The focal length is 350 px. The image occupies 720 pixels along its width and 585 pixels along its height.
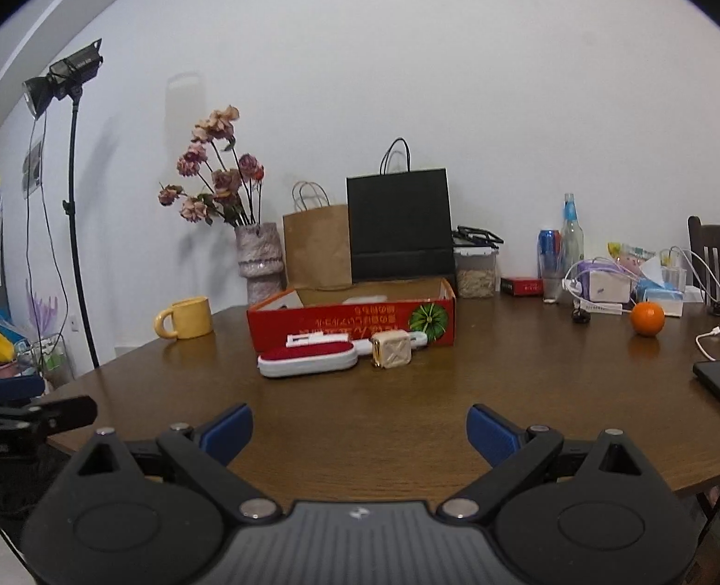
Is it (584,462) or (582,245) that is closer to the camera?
(584,462)

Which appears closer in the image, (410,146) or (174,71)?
(410,146)

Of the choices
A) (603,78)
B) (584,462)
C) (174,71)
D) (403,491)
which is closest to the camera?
(584,462)

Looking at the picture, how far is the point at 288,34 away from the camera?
0.892 m

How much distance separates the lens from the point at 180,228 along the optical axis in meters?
1.102

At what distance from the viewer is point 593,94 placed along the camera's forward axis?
0.718m

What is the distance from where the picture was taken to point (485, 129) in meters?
0.828

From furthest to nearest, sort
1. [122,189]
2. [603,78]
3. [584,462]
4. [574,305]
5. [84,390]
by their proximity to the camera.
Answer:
[122,189] → [603,78] → [574,305] → [84,390] → [584,462]

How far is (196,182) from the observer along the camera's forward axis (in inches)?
41.27

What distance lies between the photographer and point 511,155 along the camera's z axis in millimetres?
824

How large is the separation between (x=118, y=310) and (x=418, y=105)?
1.406 meters

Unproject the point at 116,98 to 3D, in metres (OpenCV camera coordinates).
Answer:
(-1.086, -0.915, 1.084)

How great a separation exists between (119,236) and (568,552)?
1572 millimetres

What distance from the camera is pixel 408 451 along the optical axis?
0.254 meters

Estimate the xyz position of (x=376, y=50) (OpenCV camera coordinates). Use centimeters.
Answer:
(4.9, -72.8, 84.9)

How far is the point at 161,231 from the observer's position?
112.3 cm

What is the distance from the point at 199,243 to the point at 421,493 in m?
1.113

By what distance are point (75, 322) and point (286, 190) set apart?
1403 millimetres

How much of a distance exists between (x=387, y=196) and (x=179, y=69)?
1.013m

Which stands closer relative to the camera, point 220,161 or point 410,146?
point 410,146

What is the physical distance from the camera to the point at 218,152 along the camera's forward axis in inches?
39.85

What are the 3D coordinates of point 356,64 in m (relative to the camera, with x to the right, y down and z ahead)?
(-0.012, -0.685, 0.872)

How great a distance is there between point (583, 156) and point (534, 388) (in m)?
0.796
